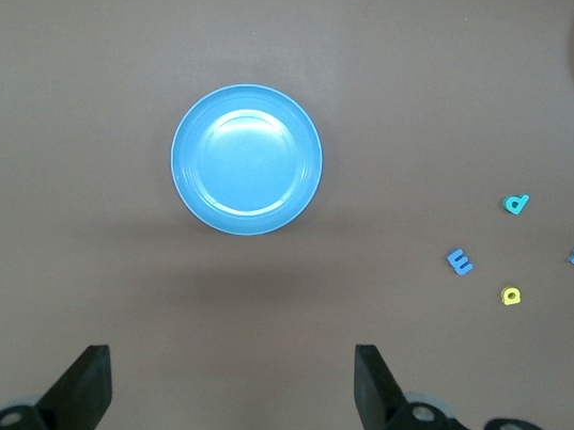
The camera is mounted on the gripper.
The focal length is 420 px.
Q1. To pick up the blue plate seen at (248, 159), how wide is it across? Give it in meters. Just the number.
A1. 0.199

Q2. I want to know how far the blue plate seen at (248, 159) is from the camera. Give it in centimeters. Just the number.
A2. 55.9

